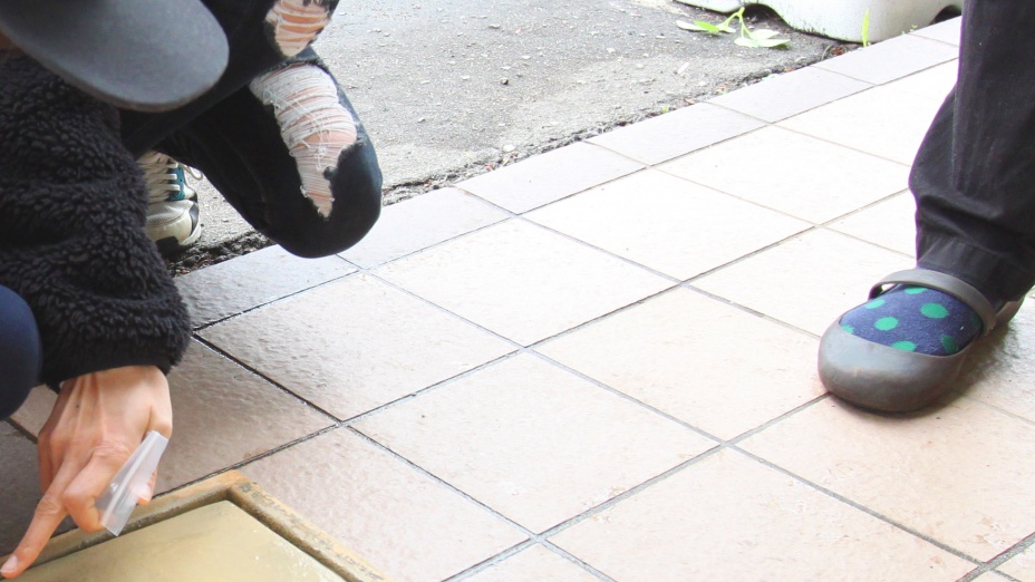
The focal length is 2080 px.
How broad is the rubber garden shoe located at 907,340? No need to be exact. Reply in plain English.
It's about 0.1 m across.
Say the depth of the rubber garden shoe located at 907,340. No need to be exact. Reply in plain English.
Depth: 1.6 m.
